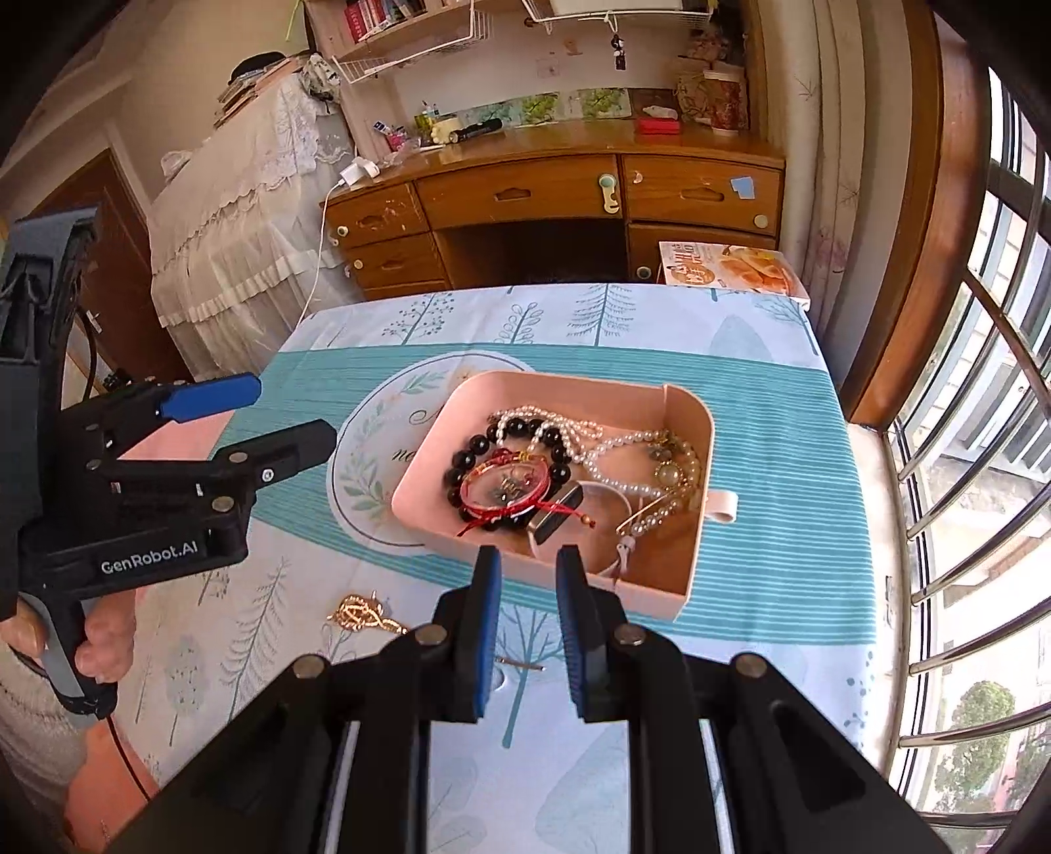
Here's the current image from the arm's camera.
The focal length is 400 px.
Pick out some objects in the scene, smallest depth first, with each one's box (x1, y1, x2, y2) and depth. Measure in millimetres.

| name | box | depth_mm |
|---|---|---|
| pink plastic tray | [391, 371, 736, 619] | 211 |
| gold hair clip | [327, 591, 409, 635] | 240 |
| pearl necklace | [583, 430, 700, 537] | 244 |
| red string bracelet | [457, 447, 595, 537] | 267 |
| pearl necklace | [494, 405, 603, 464] | 286 |
| orange food box | [660, 241, 810, 310] | 562 |
| wooden desk | [326, 120, 784, 299] | 735 |
| white power adapter | [340, 156, 380, 187] | 875 |

